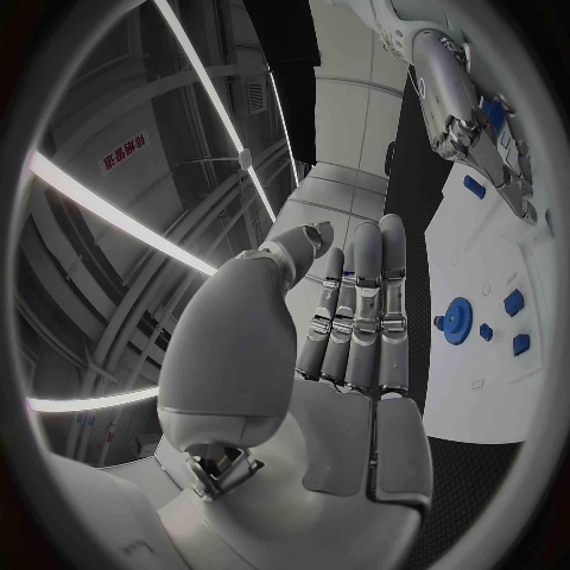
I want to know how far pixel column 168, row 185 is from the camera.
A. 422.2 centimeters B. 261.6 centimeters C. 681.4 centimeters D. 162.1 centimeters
D

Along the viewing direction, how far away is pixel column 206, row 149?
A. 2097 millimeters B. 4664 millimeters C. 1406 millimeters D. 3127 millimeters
A

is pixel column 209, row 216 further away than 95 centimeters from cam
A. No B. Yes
B

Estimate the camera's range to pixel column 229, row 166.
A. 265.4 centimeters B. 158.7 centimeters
A

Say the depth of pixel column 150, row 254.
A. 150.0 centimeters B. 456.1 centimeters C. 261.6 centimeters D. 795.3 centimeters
A

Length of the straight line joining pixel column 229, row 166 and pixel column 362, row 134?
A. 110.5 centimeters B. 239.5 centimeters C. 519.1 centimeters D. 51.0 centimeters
B

